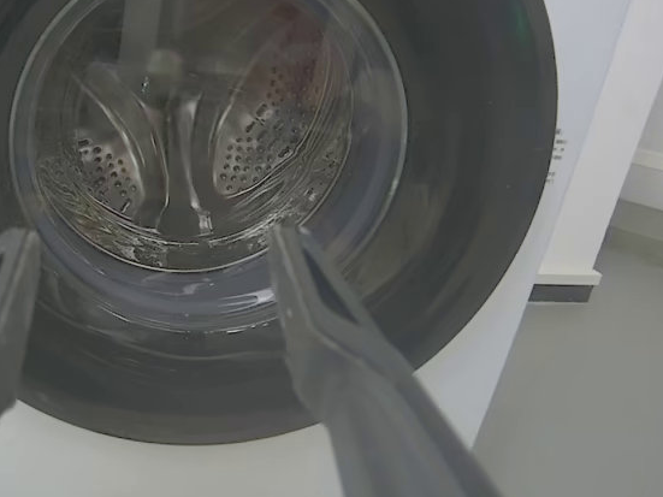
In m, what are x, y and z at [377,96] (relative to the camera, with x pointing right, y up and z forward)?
(0.034, 0.118, 0.481)

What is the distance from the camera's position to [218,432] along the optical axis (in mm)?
514

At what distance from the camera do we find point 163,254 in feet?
1.693

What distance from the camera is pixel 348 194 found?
52.9 cm

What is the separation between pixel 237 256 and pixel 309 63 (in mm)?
185

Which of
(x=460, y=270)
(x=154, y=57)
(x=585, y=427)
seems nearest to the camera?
(x=154, y=57)

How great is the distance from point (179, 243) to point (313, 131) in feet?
0.498

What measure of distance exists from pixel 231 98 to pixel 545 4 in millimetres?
237

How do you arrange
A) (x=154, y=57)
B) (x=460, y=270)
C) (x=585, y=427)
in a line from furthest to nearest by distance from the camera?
(x=585, y=427) > (x=460, y=270) > (x=154, y=57)

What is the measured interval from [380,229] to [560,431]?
68.1cm

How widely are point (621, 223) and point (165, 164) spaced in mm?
1712

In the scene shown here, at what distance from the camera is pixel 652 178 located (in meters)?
2.064

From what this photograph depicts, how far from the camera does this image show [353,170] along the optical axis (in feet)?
1.708

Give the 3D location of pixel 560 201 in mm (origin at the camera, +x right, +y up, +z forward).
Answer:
(183, 40, 555)

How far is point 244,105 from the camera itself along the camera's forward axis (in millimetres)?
474

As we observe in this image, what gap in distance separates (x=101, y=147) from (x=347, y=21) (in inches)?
8.36

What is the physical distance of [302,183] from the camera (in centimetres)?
52.5

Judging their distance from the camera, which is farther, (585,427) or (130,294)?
(585,427)

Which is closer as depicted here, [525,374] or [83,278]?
[83,278]

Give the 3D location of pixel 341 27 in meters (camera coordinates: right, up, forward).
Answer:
(0.007, 0.164, 0.446)

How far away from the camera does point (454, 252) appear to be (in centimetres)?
50.7

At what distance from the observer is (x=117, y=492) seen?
0.567 metres

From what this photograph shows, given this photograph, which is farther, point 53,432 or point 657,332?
point 657,332
